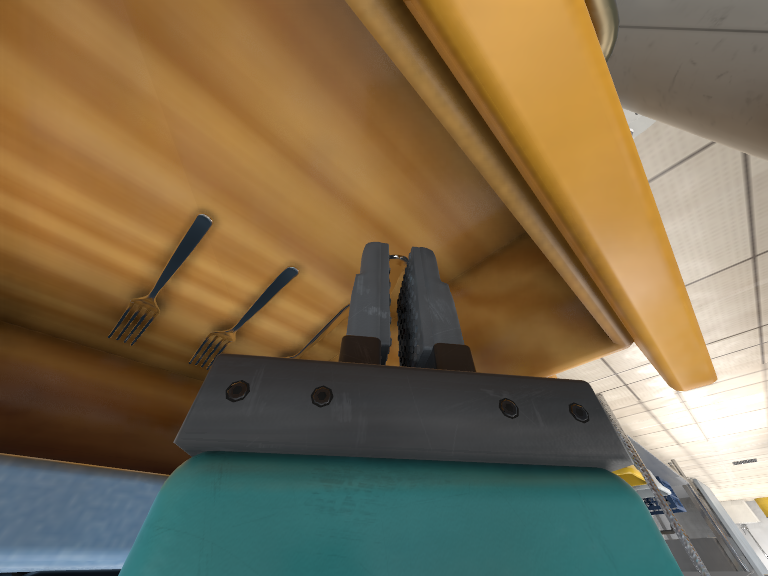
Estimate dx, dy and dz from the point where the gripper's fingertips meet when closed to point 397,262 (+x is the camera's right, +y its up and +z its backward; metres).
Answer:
(0.002, 0.006, 0.009)

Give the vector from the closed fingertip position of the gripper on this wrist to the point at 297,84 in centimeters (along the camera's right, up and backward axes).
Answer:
(-5.2, 10.6, -1.9)

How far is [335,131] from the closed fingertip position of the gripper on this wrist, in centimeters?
10.2

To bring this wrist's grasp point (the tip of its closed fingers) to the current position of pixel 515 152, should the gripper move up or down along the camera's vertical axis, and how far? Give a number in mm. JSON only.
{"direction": "up", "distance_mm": 23}

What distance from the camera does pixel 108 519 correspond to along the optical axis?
0.524 ft

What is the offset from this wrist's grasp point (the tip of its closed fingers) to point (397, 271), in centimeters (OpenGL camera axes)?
(0.2, 0.2, -0.3)

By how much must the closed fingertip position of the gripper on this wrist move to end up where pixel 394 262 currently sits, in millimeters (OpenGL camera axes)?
(0, 6, 8)

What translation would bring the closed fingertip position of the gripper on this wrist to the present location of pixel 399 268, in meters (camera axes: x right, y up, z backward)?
(0.003, 0.004, 0.001)

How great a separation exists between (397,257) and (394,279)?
0.03 meters

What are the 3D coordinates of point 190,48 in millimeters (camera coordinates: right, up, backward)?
(-98, 122, -139)

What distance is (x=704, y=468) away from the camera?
3282mm

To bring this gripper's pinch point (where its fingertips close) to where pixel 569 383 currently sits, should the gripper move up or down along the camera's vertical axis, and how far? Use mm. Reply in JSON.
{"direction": "down", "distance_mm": 31}

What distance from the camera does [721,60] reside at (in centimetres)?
25.6

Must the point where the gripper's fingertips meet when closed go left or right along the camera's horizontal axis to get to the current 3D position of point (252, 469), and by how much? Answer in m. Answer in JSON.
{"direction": "left", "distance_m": 0.028}

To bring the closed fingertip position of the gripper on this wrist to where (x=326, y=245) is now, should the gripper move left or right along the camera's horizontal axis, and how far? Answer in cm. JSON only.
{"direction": "left", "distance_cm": 5.2}

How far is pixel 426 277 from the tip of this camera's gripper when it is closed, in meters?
0.03

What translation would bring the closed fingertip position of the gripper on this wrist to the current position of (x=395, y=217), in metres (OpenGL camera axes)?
(0.004, 0.048, -0.077)

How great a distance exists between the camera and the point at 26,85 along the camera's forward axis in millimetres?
148
